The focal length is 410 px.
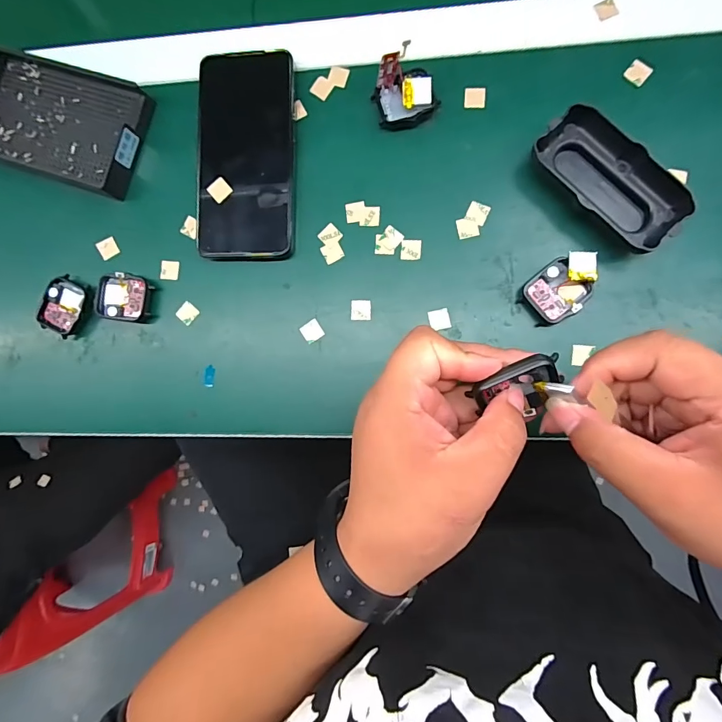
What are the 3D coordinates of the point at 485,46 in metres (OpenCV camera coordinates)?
(0.098, -0.247, 0.314)

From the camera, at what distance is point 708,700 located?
0.19m

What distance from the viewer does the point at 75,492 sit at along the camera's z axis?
2.205 ft

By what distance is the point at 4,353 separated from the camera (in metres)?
0.36

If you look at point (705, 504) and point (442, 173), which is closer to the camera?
point (705, 504)

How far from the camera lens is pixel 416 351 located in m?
0.19

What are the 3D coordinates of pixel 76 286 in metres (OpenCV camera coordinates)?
(-0.243, -0.064, 0.354)

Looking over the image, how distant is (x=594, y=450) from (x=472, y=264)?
0.17 metres

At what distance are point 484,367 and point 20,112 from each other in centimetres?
43.7

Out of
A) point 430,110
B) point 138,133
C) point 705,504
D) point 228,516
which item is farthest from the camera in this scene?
point 228,516

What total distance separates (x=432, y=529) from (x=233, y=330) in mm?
228

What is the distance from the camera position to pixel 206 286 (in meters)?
0.34

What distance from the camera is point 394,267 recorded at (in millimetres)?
319

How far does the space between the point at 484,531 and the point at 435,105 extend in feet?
1.10

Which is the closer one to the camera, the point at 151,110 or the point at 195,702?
the point at 195,702

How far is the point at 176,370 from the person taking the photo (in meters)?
0.34

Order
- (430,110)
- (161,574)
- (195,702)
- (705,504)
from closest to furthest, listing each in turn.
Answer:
(705,504)
(195,702)
(430,110)
(161,574)

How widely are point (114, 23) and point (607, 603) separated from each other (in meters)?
1.24

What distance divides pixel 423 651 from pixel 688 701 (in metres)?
0.12

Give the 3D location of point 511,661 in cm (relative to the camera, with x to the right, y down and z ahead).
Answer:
(8.4, 16.6, 22.6)

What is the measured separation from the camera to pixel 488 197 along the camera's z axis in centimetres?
31.0

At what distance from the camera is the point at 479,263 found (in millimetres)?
311

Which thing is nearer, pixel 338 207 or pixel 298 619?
pixel 298 619
